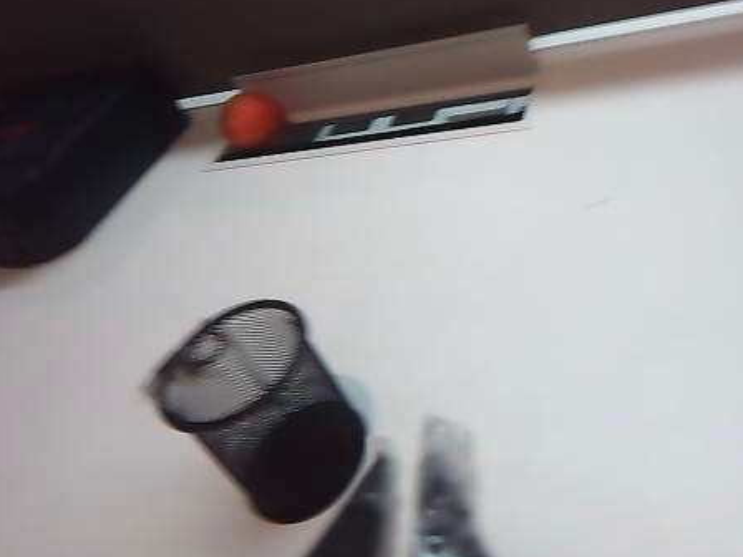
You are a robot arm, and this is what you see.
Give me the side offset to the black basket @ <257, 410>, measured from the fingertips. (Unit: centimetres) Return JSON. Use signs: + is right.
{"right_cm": -11.3}
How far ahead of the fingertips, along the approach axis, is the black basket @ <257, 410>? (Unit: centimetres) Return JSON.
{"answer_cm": 20.9}
